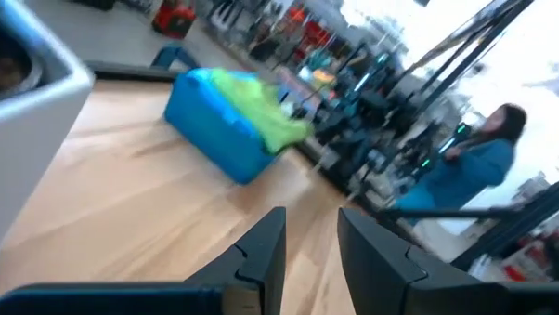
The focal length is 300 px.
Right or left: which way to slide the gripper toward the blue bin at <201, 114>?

Left.

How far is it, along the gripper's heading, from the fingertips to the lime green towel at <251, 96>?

Approx. 39.8 cm.

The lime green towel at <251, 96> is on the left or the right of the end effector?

Looks like left.

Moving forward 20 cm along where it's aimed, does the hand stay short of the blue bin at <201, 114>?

Yes.

